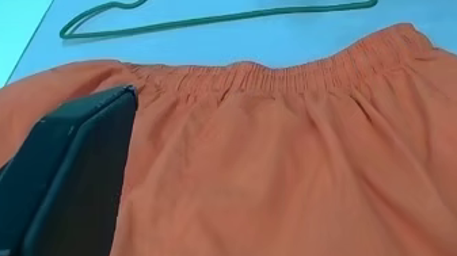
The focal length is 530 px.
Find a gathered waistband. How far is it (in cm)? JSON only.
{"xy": [385, 49], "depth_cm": 32.8}
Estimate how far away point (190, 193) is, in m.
0.290
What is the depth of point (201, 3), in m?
0.467
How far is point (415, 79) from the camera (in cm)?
30.6
